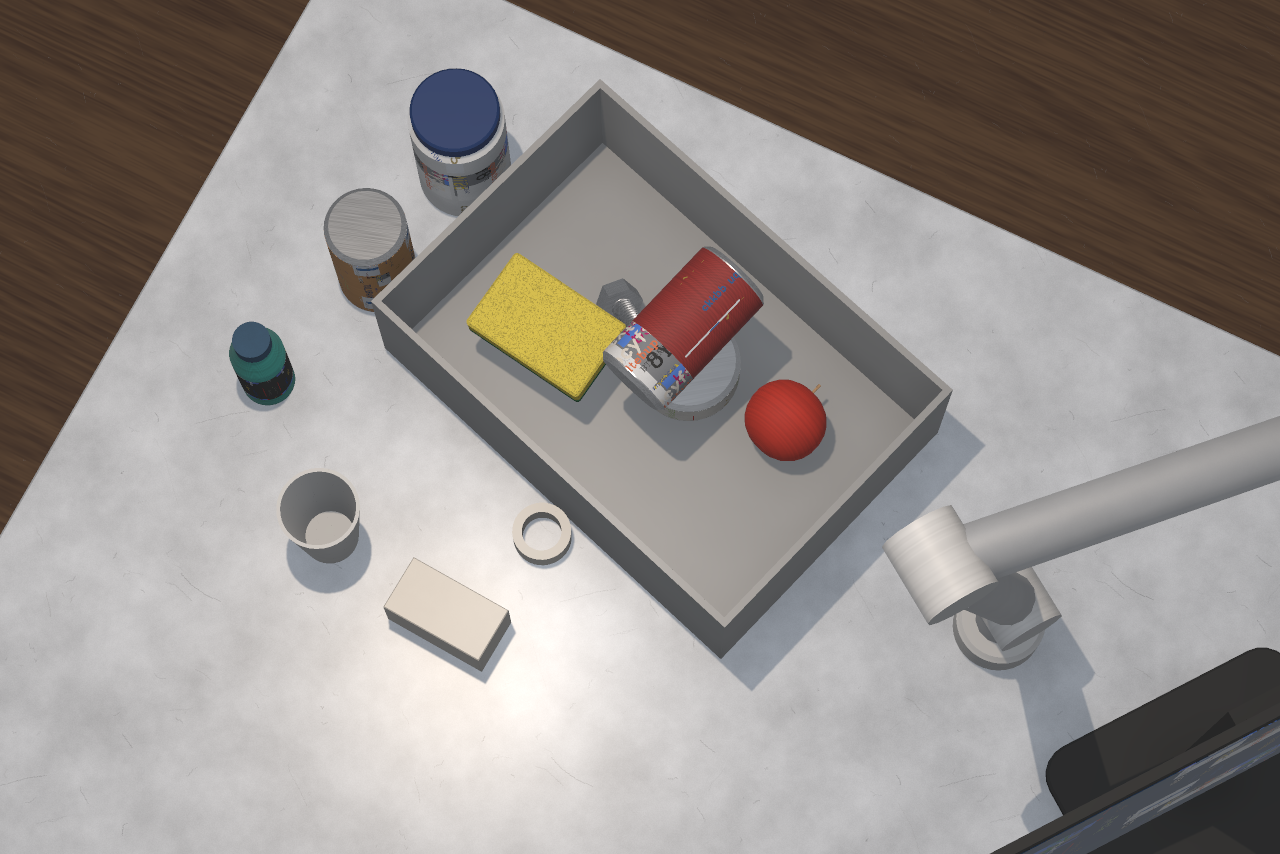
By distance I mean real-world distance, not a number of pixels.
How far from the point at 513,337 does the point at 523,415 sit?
0.08 metres

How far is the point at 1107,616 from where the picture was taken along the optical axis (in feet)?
7.40

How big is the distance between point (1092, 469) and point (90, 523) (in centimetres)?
81.6

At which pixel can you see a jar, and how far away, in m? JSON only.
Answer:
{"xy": [457, 137], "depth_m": 2.218}

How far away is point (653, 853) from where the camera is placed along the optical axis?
2.21 meters

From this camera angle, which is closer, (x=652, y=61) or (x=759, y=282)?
(x=759, y=282)

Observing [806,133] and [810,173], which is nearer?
[810,173]

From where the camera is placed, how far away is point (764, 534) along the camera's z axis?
2273 mm

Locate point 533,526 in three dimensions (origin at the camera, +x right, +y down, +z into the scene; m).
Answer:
(-0.086, 0.081, 2.279)

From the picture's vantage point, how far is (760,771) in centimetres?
222.3

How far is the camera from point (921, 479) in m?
2.29

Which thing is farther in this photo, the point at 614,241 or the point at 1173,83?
the point at 1173,83

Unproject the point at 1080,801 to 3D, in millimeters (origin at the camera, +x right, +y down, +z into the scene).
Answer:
(346, 294, 2205)

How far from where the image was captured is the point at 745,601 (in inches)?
84.19

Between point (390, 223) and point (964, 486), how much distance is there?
1.676 ft

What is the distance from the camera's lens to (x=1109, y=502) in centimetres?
184.2

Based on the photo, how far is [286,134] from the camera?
237.5 centimetres

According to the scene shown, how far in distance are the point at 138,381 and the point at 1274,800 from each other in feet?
3.20
